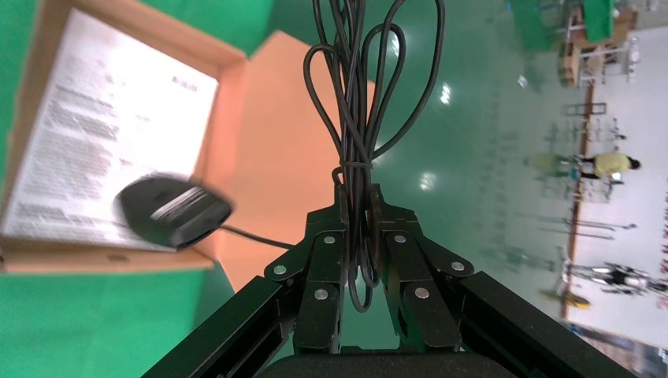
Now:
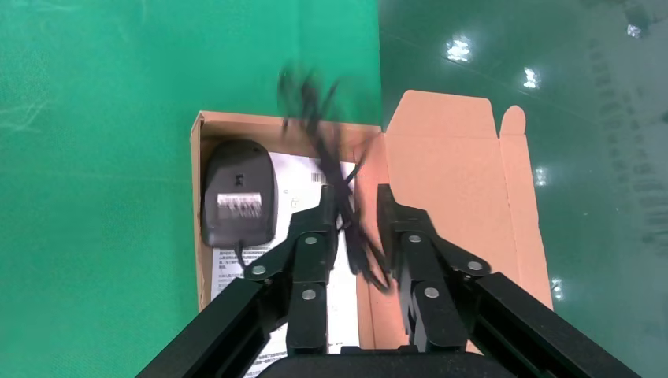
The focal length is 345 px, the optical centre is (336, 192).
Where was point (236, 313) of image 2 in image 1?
on the gripper
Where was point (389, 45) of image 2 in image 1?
out of view
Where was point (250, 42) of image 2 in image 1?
out of view
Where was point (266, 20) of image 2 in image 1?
out of view
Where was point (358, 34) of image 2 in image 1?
out of view
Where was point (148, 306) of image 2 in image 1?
out of view
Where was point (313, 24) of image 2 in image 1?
out of view
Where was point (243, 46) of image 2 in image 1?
out of view
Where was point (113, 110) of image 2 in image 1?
out of view
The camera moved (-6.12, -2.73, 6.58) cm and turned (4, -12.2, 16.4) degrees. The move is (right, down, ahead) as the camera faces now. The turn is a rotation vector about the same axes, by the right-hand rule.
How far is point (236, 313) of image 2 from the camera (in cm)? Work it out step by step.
Same point in image 1: it moves with the camera, so can't triangulate
Estimated depth ≈ 8.2 cm
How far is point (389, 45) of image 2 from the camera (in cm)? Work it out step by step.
Same point in image 1: out of view, so can't triangulate
Estimated depth ≈ 47.0 cm
